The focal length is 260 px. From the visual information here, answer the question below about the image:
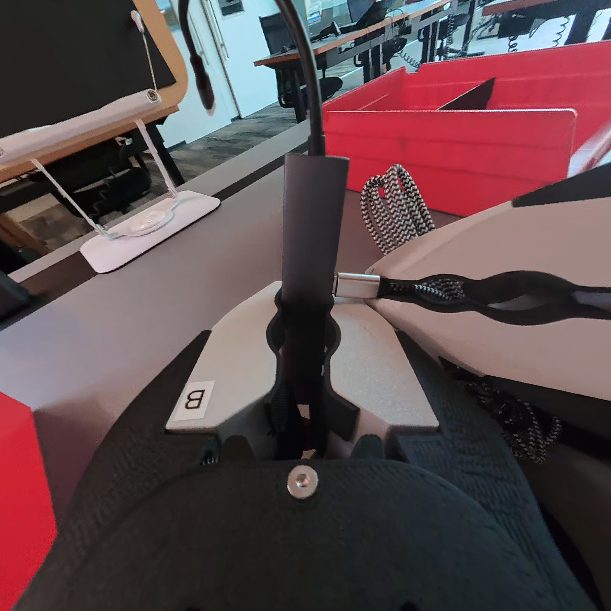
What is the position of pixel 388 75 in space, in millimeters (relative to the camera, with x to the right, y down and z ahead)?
(128, -354, 394)

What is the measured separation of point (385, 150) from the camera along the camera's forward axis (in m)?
0.297

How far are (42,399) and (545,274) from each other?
0.372 m

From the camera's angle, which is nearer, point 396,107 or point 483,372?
point 483,372

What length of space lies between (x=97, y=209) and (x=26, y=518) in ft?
5.373

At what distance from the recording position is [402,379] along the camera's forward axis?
0.246ft

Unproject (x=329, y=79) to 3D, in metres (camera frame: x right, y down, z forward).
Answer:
(0.229, -2.182, 2.477)

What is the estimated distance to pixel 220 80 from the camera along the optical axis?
13.288 ft

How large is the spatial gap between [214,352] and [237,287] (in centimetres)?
21.5

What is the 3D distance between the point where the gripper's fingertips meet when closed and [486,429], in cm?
10.1

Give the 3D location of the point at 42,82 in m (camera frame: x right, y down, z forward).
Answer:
(-0.306, -0.258, 0.298)

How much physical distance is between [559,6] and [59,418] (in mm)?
2011

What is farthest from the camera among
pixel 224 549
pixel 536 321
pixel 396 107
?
pixel 396 107

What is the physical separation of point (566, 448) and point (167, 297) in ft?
1.181

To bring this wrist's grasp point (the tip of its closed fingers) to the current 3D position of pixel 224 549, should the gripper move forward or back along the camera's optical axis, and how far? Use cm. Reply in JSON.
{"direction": "back", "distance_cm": 10.2}

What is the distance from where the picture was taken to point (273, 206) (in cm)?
41.2

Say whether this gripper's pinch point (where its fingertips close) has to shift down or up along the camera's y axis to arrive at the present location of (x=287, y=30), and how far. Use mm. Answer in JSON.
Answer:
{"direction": "up", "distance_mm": 2527}

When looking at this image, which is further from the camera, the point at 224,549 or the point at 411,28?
the point at 411,28

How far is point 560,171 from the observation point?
0.660 ft

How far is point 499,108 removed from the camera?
13.77 inches

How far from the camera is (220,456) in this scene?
0.205 ft

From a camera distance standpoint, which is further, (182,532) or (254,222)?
(254,222)

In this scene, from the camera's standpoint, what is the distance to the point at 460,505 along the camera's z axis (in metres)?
0.046

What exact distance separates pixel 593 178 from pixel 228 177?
0.588 metres

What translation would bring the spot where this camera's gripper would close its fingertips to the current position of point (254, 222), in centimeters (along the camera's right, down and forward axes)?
(-7.6, -11.6, 24.5)

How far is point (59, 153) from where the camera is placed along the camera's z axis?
113.4 cm

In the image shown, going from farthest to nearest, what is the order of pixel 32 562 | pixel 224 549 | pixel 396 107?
1. pixel 396 107
2. pixel 32 562
3. pixel 224 549
